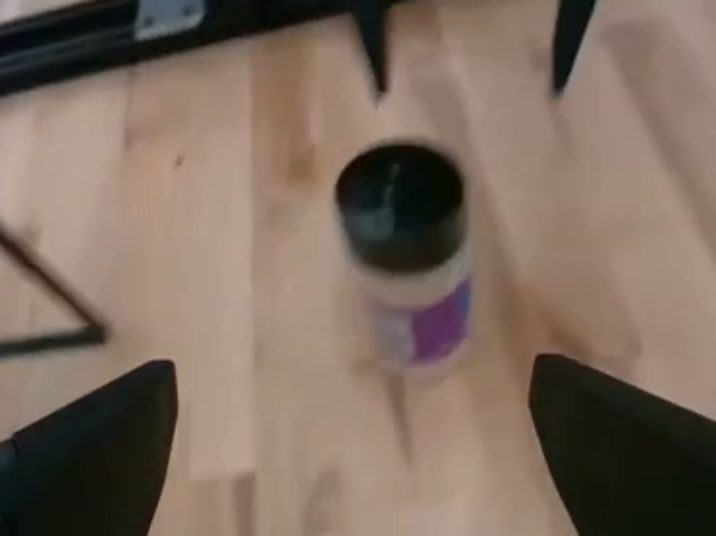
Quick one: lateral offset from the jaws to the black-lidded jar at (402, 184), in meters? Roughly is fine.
0.02 m right
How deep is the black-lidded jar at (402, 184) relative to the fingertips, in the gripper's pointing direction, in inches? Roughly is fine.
About 4 in
